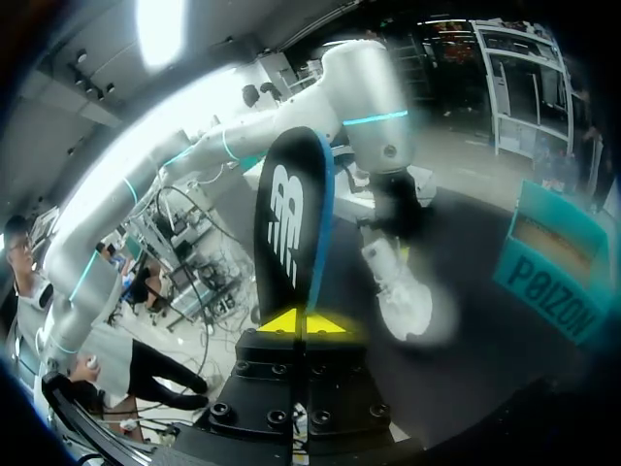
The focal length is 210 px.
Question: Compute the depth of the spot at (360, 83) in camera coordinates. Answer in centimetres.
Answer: 19.4 cm

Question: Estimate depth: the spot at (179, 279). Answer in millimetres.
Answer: 1709 mm

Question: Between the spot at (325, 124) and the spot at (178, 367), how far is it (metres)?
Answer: 1.412 m

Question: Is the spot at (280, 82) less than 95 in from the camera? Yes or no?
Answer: No

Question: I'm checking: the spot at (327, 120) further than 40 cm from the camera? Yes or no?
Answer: No

